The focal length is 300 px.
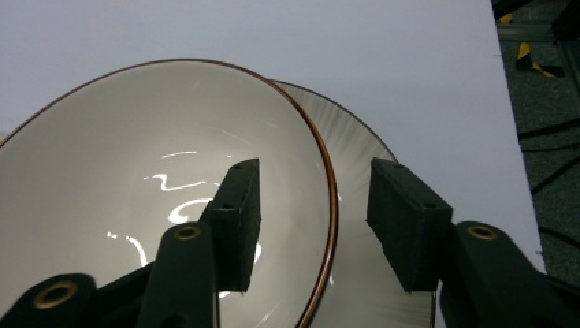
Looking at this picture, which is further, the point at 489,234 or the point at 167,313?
the point at 489,234

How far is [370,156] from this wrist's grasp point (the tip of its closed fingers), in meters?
0.043

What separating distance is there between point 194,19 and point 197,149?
0.139 m

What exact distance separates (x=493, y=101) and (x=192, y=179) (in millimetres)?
172

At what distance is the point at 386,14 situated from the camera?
0.699 ft

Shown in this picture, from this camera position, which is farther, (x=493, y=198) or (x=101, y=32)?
(x=101, y=32)

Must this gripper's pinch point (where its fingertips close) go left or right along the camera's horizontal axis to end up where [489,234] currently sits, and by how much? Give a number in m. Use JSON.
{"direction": "right", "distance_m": 0.037}

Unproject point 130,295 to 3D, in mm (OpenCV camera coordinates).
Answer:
(-32, 26, 59)

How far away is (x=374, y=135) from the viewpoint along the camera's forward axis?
0.140 m

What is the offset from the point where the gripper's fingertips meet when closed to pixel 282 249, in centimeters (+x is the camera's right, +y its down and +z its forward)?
(-1.2, 3.0, 2.2)

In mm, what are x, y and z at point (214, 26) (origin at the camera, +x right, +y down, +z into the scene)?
(-58, -107, 229)

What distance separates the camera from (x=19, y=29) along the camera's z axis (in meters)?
0.258

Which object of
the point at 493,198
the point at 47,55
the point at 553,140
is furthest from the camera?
the point at 553,140

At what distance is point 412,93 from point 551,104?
1.167 meters

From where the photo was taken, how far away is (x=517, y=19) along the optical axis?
4.066 feet

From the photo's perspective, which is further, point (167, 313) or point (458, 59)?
point (458, 59)

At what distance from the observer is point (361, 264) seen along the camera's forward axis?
0.130m

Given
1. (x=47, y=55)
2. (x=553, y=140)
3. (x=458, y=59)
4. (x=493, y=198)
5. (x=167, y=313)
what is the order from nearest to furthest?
(x=167, y=313) < (x=493, y=198) < (x=458, y=59) < (x=47, y=55) < (x=553, y=140)

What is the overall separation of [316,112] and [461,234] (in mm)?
98

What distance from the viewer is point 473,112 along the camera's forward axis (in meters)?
0.165

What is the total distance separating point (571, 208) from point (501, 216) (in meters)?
1.037

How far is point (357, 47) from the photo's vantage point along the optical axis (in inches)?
7.88

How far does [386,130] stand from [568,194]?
3.514 feet

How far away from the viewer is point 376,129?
167 mm

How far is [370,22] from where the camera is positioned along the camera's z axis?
211mm

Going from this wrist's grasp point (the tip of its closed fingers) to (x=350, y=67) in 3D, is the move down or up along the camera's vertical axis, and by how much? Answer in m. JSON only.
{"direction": "up", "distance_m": 0.071}

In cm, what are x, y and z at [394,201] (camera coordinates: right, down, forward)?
(3.0, 1.0, 8.3)
